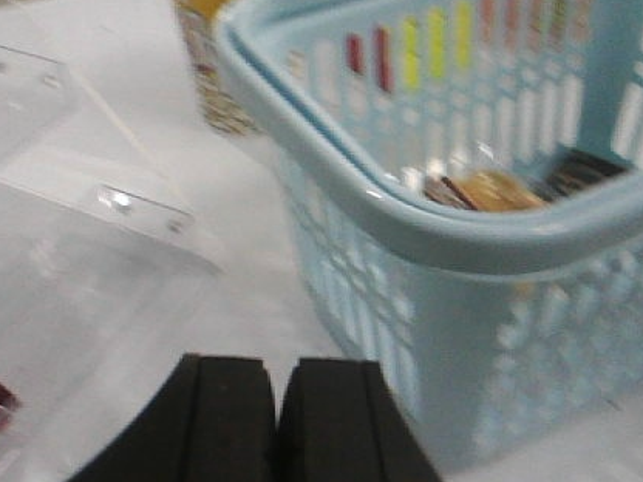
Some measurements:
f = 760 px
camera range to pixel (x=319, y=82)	435 millimeters.
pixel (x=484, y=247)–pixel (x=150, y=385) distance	260 millimeters.
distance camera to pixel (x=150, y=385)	448 millimeters.
